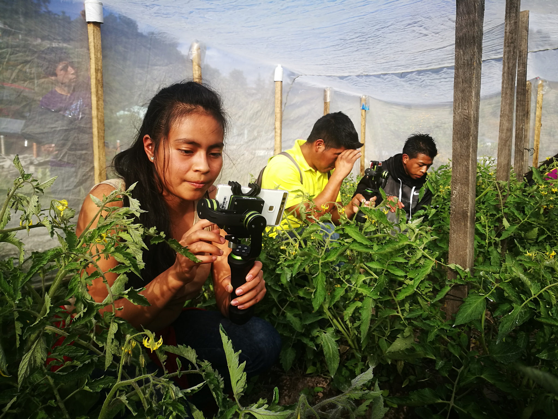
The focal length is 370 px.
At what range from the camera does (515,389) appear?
94 cm

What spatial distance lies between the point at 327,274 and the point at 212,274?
0.47m

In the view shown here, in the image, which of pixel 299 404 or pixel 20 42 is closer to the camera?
pixel 299 404

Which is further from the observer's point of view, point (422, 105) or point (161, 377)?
point (422, 105)

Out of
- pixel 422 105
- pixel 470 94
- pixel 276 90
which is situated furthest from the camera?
pixel 422 105

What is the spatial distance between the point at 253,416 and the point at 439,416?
57 cm

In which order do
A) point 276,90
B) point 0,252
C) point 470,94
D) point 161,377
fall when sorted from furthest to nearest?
point 276,90 → point 0,252 → point 470,94 → point 161,377

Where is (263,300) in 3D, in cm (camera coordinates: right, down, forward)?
(-7, 39, 162)

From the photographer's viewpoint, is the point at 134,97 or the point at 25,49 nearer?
the point at 25,49

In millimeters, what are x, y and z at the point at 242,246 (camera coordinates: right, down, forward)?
(-103, 105, 1056)

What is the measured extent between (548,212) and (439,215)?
1.94ft

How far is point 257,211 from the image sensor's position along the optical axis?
1080 millimetres

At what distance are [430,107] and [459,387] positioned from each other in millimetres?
6848

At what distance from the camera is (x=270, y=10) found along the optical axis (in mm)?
3379

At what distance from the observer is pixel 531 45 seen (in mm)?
5543

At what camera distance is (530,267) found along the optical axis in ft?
3.79

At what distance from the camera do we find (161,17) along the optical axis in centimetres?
330

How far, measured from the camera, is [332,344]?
4.19 ft

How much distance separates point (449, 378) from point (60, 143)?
2913 mm

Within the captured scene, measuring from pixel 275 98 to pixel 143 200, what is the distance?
436 centimetres

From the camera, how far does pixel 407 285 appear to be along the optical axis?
1.21 metres

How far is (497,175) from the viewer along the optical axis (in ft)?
8.43

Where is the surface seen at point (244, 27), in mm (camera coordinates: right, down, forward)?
(-339, -1805, 3711)
